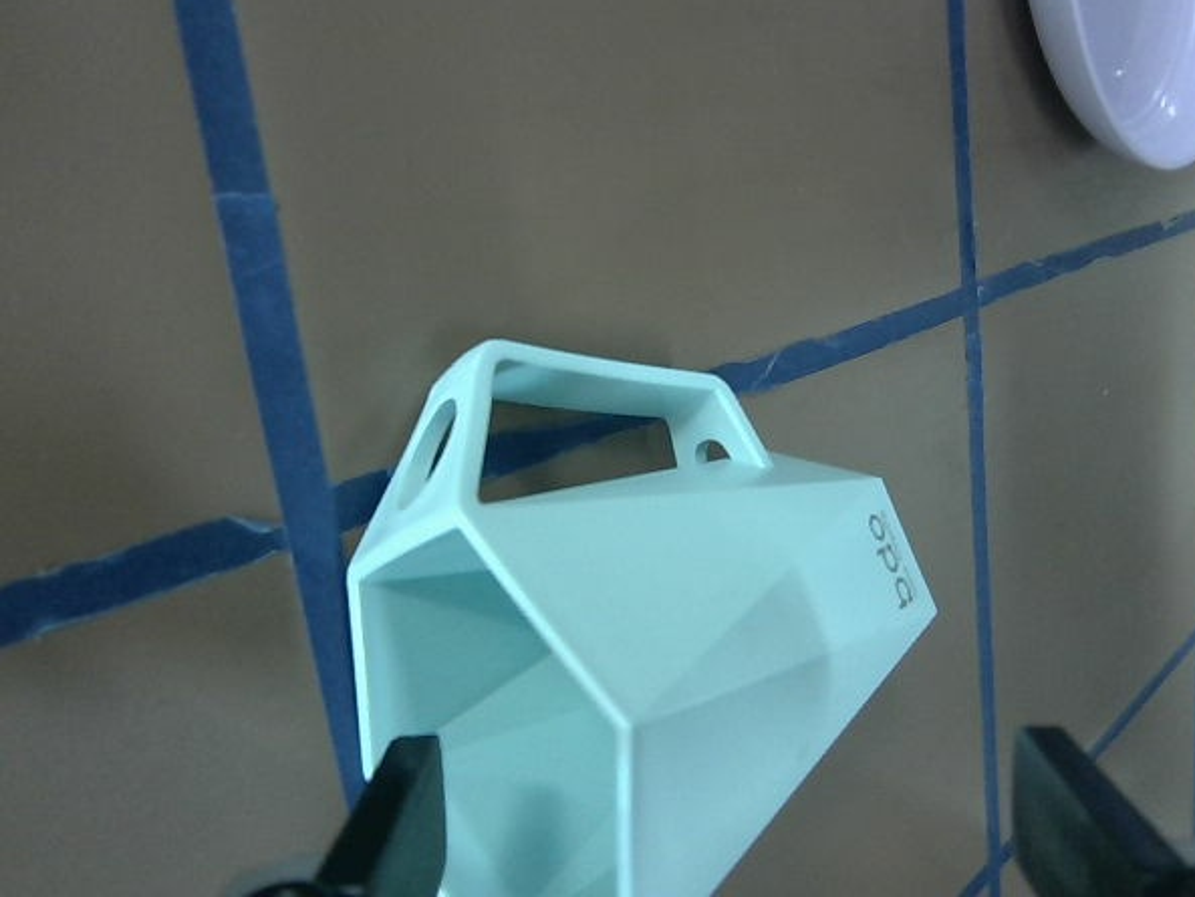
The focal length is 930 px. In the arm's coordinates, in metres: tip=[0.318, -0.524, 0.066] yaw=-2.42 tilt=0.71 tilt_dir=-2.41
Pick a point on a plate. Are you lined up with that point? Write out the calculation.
Plate: pixel (1143, 11)
Going straight down, the gripper lands at: (722, 752)
Error right in the picture ~ 0.320 m
Error up in the picture ~ 0.200 m
Picture right, in the arm's axes = (cos(yaw), sin(yaw)) = (cos(-2.42), sin(-2.42)) = (-0.751, -0.661)
Picture up, in the arm's axes = (-sin(yaw), cos(yaw)) = (0.661, -0.751)
Move = error right * picture right + error up * picture up = 0.320 * (-0.751, -0.661) + 0.200 * (0.661, -0.751) = (-0.108, -0.362) m
Goal = tip + move = (0.318, -0.524) + (-0.108, -0.362) = (0.210, -0.886) m
Length of the move = sqrt((-0.108)**2 + (-0.362)**2) = 0.378 m
Lined up (within 0.02 m)? 0.378 >= 0.02, so no
